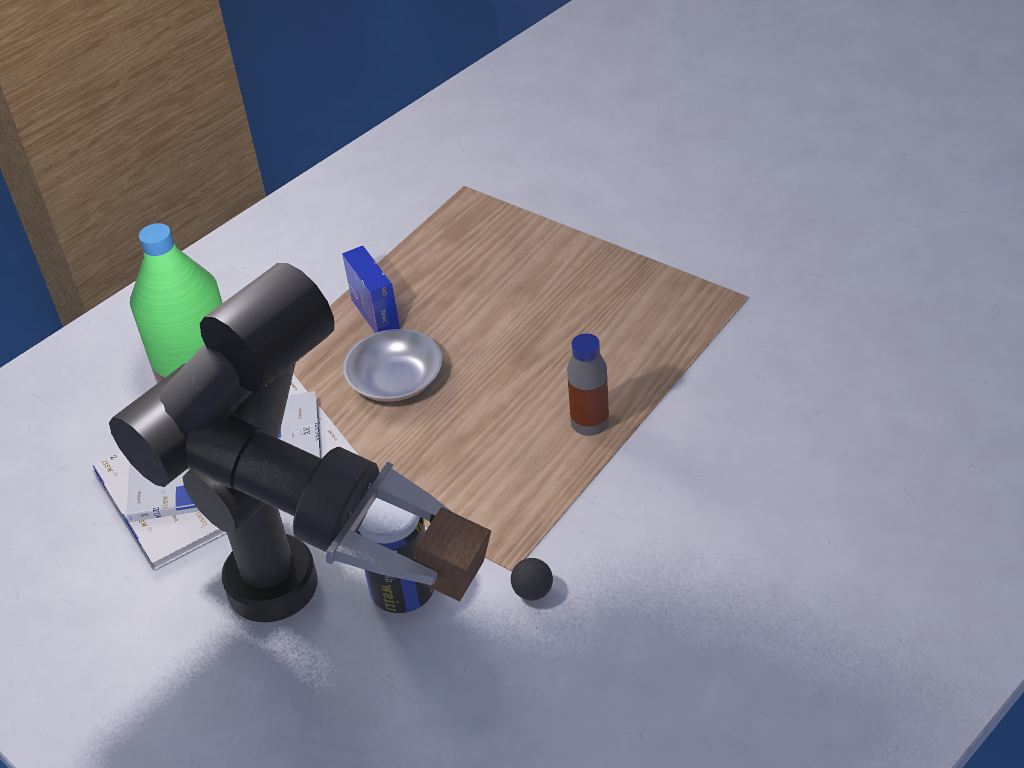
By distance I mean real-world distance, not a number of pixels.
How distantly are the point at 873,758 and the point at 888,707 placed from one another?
57 mm

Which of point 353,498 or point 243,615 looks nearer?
point 353,498

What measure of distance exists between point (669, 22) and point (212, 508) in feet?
3.889

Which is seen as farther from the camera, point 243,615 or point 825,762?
point 243,615

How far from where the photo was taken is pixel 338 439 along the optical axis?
65.56 inches

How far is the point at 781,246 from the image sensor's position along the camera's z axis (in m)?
1.860

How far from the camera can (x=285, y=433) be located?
5.450 feet

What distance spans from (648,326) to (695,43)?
0.614 meters

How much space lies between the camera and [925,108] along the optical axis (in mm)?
2040

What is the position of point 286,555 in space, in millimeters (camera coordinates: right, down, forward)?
(-226, 172, 1493)

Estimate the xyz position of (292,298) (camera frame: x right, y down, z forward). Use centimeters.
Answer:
(-17.1, -6.6, 115.7)

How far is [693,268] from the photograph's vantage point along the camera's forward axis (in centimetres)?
184.4

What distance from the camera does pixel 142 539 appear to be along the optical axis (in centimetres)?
158.4

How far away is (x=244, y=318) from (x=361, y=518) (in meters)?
0.197

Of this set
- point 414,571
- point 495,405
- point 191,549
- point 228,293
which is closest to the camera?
point 414,571

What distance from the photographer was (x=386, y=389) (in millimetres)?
1726

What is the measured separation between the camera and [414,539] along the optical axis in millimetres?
1436
